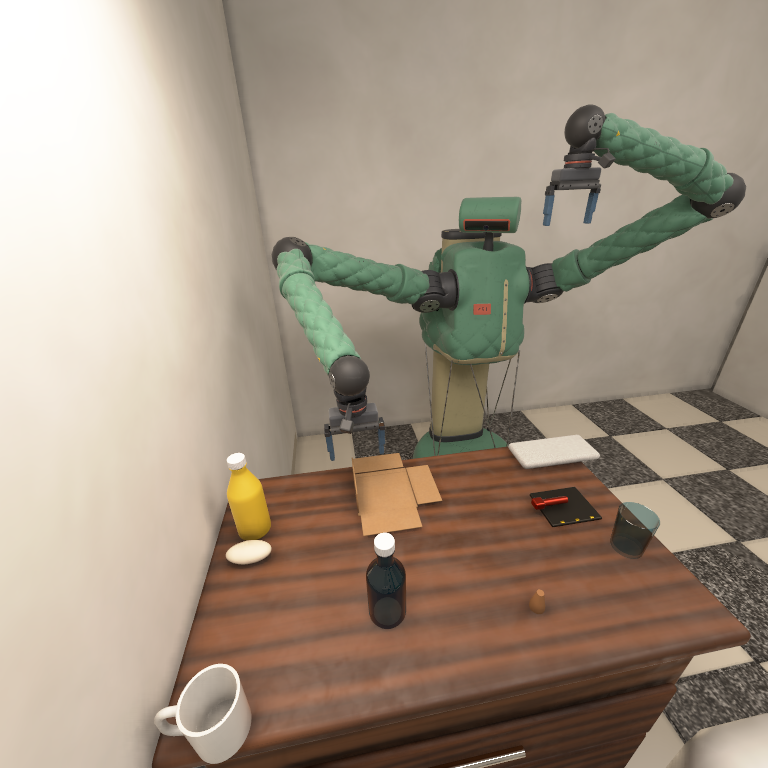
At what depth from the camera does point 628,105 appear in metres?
1.832

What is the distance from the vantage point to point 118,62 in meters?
0.584

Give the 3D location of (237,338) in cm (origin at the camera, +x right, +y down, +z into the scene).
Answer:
(-45.8, -14.2, 114.2)

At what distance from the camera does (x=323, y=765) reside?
0.600 meters

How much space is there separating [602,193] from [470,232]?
120.9 centimetres

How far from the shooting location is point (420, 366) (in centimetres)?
231.4

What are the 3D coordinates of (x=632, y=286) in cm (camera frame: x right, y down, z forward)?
(156.3, -61.3, 229.7)

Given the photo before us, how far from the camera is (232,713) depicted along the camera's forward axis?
456mm

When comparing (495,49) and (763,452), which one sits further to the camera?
(763,452)

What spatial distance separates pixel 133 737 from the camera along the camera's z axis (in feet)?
1.481

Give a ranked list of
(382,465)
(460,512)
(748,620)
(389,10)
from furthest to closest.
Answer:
(389,10) → (748,620) → (382,465) → (460,512)

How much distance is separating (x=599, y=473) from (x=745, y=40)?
2258 millimetres

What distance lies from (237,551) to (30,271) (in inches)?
22.87

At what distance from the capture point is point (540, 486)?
0.902 meters

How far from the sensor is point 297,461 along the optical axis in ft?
7.148

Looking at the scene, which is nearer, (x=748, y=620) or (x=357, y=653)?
(x=357, y=653)

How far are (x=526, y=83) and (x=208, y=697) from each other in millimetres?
2398

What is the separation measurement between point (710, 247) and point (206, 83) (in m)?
2.808

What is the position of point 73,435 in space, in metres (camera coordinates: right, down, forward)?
(-0.343, 0.057, 0.403)

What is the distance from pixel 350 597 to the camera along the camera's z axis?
2.195 ft

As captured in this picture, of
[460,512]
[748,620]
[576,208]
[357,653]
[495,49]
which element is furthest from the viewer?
[576,208]

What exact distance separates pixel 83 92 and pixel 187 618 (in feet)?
2.631

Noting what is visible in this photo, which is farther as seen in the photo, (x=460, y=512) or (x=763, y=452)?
(x=763, y=452)
